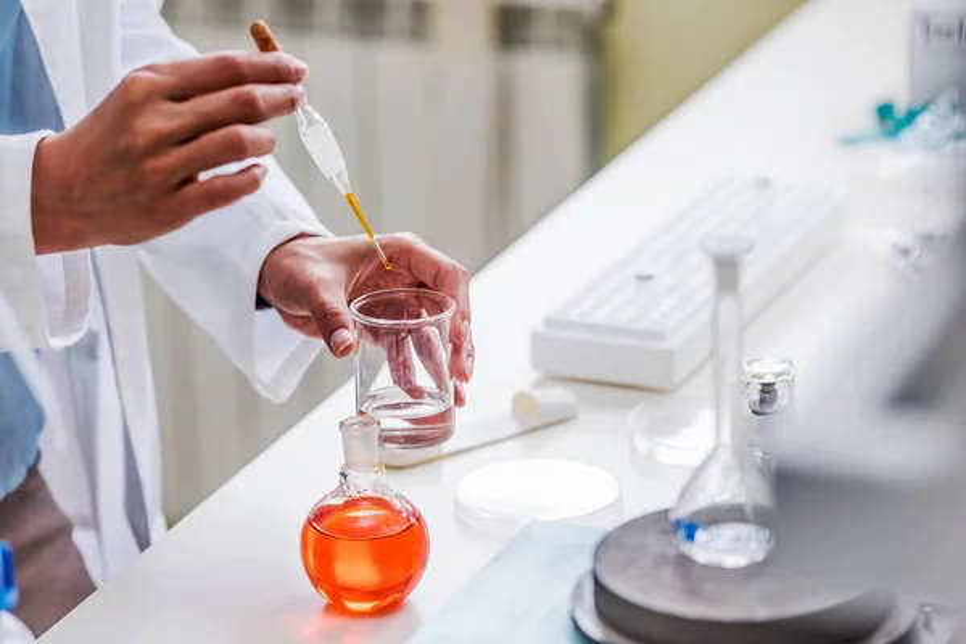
is the spot at pixel [791, 222] more distant from the lens than the petri dish at pixel [538, 495]
(yes/no) Answer: Yes
Which is nearer to us in this shot, the glass pipette or the spot at pixel [623, 540]? Answer: The spot at pixel [623, 540]
Find which of the spot at pixel [356, 453] and the spot at pixel [620, 382] lies farther from the camera. Answer: The spot at pixel [620, 382]
